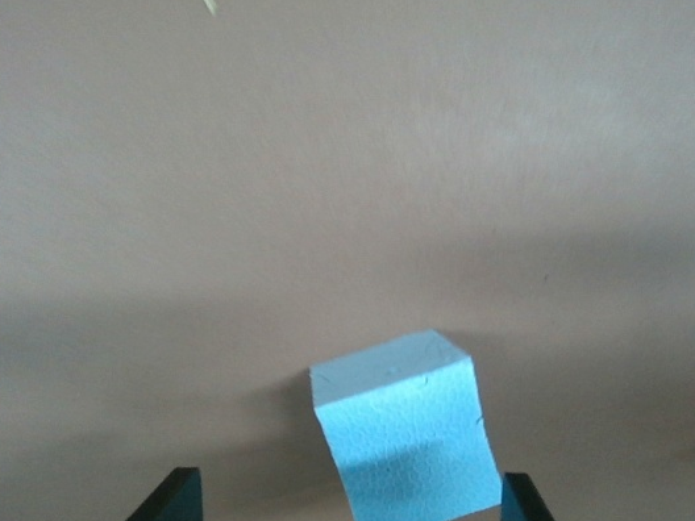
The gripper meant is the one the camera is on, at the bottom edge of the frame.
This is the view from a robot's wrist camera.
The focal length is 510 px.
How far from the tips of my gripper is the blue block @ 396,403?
Distance is 3.5 cm.
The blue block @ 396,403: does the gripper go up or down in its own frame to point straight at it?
Move the gripper up.
